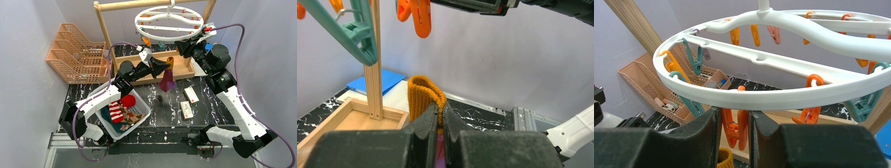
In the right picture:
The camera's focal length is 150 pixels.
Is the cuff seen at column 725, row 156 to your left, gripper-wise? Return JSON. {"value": true}
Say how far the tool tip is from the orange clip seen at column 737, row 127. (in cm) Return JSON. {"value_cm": 2.3}
